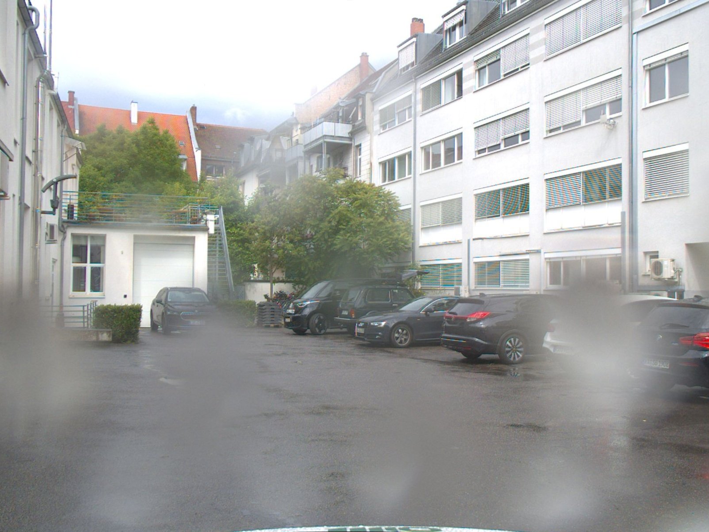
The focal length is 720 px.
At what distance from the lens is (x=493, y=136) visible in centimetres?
3305

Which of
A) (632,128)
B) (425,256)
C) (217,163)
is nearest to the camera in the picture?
(632,128)

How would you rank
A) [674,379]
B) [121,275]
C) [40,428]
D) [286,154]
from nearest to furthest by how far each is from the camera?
[40,428] < [674,379] < [121,275] < [286,154]

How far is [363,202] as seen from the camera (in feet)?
124

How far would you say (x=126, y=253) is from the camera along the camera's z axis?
1130 inches

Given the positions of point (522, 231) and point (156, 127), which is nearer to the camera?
point (522, 231)

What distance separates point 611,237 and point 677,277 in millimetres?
3334

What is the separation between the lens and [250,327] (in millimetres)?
28343

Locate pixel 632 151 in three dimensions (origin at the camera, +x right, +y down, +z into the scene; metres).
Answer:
(9.69, -3.82, 25.04)

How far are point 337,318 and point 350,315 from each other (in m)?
1.19

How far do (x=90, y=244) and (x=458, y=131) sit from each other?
18151mm

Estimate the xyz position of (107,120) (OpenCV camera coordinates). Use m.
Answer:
(-25.43, -14.21, 73.22)

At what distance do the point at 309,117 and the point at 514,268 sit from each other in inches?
1193

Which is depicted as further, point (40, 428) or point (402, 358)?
point (402, 358)

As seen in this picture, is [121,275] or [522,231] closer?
[121,275]

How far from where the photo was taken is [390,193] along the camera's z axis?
3818 cm

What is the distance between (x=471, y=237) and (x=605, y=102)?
9747 mm

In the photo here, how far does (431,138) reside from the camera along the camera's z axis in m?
38.1

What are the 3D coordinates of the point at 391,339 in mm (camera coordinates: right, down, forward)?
(995, 1901, 19485)

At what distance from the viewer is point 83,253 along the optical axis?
33577 mm

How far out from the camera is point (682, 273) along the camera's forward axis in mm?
23154

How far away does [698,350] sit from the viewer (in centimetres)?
1005

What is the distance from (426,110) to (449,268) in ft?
28.4
